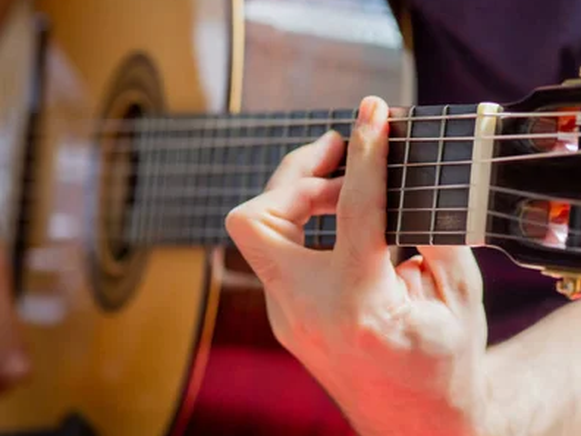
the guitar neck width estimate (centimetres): 5.9
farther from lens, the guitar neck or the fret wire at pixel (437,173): guitar neck
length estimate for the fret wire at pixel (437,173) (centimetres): 5.0
